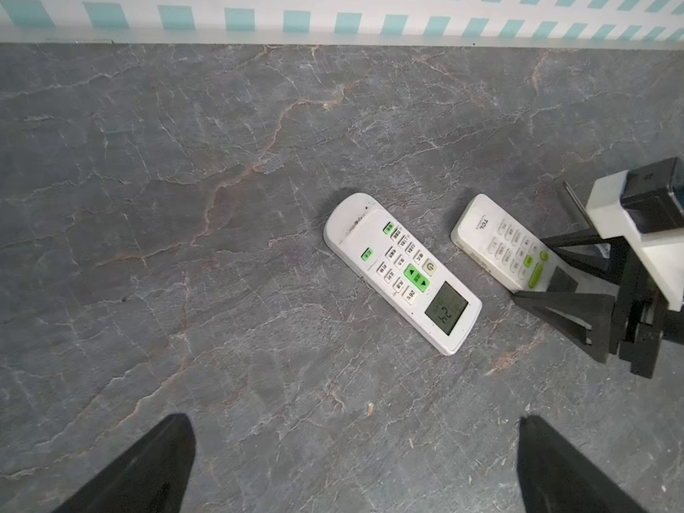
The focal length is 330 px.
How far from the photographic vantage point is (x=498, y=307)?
1.004 feet

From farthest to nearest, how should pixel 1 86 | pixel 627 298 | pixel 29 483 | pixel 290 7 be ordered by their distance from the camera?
pixel 290 7 → pixel 1 86 → pixel 627 298 → pixel 29 483

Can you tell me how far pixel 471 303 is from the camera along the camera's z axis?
0.925ft

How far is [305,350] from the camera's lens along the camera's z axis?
0.258m

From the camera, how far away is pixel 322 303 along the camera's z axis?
0.271 metres

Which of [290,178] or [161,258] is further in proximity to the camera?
[290,178]

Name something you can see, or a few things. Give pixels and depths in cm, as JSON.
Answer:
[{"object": "larger remote", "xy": [403, 271], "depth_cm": 27.5}]

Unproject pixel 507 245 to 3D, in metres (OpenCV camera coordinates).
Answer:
(0.156, -0.010, 0.308)

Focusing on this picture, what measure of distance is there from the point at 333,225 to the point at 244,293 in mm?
87

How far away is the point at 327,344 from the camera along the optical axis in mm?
263

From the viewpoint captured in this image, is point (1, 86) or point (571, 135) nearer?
point (1, 86)

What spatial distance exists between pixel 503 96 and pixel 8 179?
18.69 inches

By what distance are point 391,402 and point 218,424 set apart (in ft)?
0.417

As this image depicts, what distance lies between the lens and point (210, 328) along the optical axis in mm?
249

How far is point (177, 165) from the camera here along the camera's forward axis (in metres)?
0.277

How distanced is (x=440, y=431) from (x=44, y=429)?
0.880ft

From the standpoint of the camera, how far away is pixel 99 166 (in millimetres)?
264

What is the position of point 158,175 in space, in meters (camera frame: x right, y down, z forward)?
(-0.148, -0.061, 0.272)
